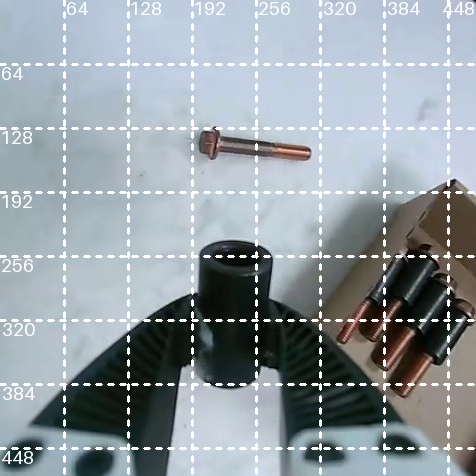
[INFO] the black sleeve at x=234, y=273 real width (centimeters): 2
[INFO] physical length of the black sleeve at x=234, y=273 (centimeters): 4
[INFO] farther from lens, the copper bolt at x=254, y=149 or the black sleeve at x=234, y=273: copper bolt
